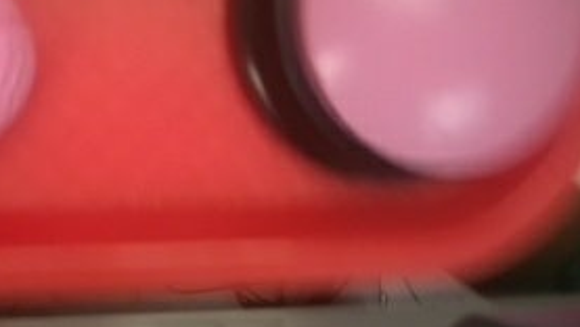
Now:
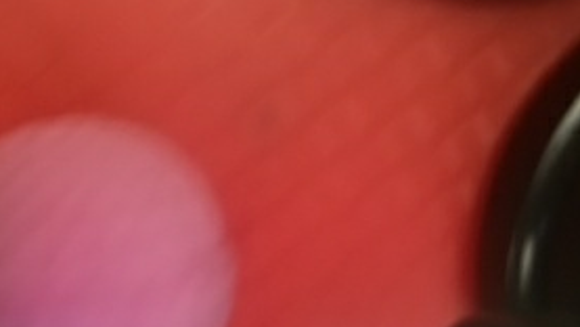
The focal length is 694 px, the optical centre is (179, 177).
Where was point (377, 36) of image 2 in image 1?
out of view
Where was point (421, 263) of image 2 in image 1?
[189, 53]
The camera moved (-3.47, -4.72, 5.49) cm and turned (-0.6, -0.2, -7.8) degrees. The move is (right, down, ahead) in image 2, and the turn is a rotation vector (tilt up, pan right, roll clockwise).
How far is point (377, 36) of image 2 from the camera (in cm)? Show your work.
Same point in image 1: out of view, so can't triangulate
Depth ≈ 11.1 cm
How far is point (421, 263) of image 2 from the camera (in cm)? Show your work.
Same point in image 1: (189, 53)
Lens distortion: small
Corrected for the turn = (189, 53) rotated by (0.6, 0.2, 7.8) degrees = (209, 48)
Parallax in y = 48 - 263 = -215 px
Pixels from centre = 48 - 177 = -129 px
Depth = (focal length * move down - pixels from centre * move ahead) / parallax = (694 * (-4.72) - (-129) * 5.49) / (-215) = (-3275.68 - (-708.21)) / (-215) = -2567.47 / (-215) = 11.9 cm
